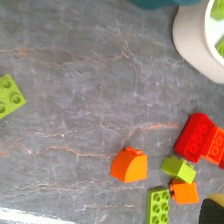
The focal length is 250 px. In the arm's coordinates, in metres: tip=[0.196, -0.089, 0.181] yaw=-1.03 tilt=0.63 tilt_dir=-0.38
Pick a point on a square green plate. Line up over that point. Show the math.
Square green plate: at (2, 95)
Going straight down, the gripper lands at: (1, 136)
Gap right in the image ≈ -0.001 m
Gap up in the image ≈ 0.040 m
Image right, in the arm's axes = (cos(yaw), sin(yaw)) = (cos(-1.03), sin(-1.03)) = (0.515, -0.857)
Image up, in the arm's axes = (-sin(yaw), cos(yaw)) = (0.857, 0.515)
Move = gap right * image right + gap up * image up = -0.001 * (0.515, -0.857) + 0.040 * (0.857, 0.515) = (0.034, 0.021) m
New position = tip + move = (0.196, -0.089) + (0.034, 0.021) = (0.230, -0.068) m
Distance to move = sqrt(0.034^2 + 0.021^2) = 0.040 m
Lined up before the move (within 0.02 m)? 0.040 >= 0.02, so no
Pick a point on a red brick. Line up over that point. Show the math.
Red brick: at (195, 137)
Going straight down, the gripper lands at: (1, 136)
Gap right in the image ≈ 0.253 m
Gap up in the image ≈ -0.026 m
Image right, in the arm's axes = (cos(yaw), sin(yaw)) = (cos(-1.03), sin(-1.03)) = (0.515, -0.857)
Image up, in the arm's axes = (-sin(yaw), cos(yaw)) = (0.857, 0.515)
Move = gap right * image right + gap up * image up = 0.253 * (0.515, -0.857) + (-0.026) * (0.857, 0.515) = (0.108, -0.230) m
New position = tip + move = (0.196, -0.089) + (0.108, -0.230) = (0.304, -0.319) m
Distance to move = sqrt(0.108^2 + (-0.230)^2) = 0.254 m
Lined up before the move (within 0.02 m)? 0.254 >= 0.02, so no
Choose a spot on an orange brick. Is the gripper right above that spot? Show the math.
Orange brick: at (214, 145)
Going straight down, the gripper lands at: (1, 136)
Gap right in the image ≈ 0.295 m
Gap up in the image ≈ -0.042 m
Image right, in the arm's axes = (cos(yaw), sin(yaw)) = (cos(-1.03), sin(-1.03)) = (0.515, -0.857)
Image up, in the arm's axes = (-sin(yaw), cos(yaw)) = (0.857, 0.515)
Move = gap right * image right + gap up * image up = 0.295 * (0.515, -0.857) + (-0.042) * (0.857, 0.515) = (0.116, -0.274) m
New position = tip + move = (0.196, -0.089) + (0.116, -0.274) = (0.312, -0.363) m
Distance to move = sqrt(0.116^2 + (-0.274)^2) = 0.298 m
Lined up (within 0.02 m)? 0.298 >= 0.02, so no
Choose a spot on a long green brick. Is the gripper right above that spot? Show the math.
Long green brick: at (157, 212)
Going straight down, the gripper lands at: (1, 136)
Gap right in the image ≈ 0.193 m
Gap up in the image ≈ -0.123 m
Image right, in the arm's axes = (cos(yaw), sin(yaw)) = (cos(-1.03), sin(-1.03)) = (0.515, -0.857)
Image up, in the arm's axes = (-sin(yaw), cos(yaw)) = (0.857, 0.515)
Move = gap right * image right + gap up * image up = 0.193 * (0.515, -0.857) + (-0.123) * (0.857, 0.515) = (-0.006, -0.229) m
New position = tip + move = (0.196, -0.089) + (-0.006, -0.229) = (0.190, -0.318) m
Distance to move = sqrt((-0.006)^2 + (-0.229)^2) = 0.229 m
Lined up (within 0.02 m)? 0.229 >= 0.02, so no
